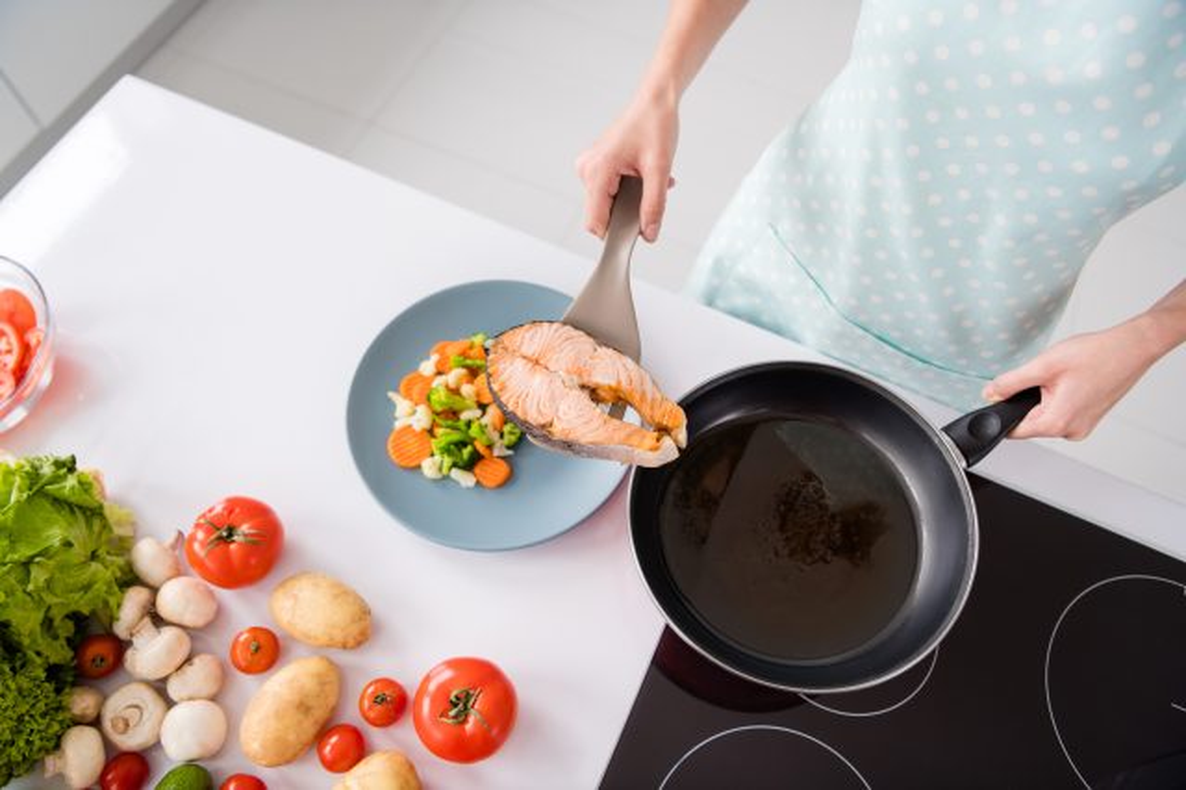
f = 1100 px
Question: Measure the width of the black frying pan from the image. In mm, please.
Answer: 275

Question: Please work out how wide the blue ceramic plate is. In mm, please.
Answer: 240

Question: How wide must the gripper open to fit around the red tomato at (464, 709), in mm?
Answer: 83

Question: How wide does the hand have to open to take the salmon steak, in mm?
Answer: 93

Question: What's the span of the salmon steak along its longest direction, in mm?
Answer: 174

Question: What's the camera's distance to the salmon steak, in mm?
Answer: 883

